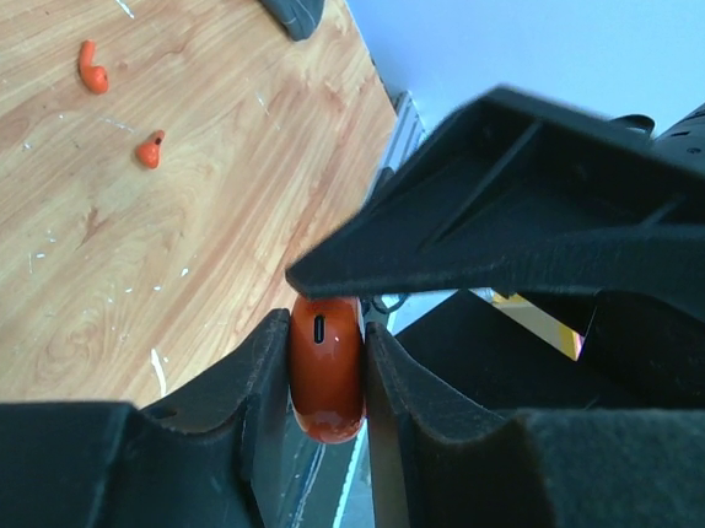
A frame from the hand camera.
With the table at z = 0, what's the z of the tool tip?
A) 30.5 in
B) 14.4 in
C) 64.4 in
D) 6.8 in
D) 6.8 in
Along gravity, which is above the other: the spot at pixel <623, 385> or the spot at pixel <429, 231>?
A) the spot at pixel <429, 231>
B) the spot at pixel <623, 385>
B) the spot at pixel <623, 385>
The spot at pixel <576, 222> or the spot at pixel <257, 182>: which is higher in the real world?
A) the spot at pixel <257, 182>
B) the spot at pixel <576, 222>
B) the spot at pixel <576, 222>
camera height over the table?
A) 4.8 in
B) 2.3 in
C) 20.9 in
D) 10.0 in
D) 10.0 in
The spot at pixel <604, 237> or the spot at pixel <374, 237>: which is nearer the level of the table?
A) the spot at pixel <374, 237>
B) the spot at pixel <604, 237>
A) the spot at pixel <374, 237>
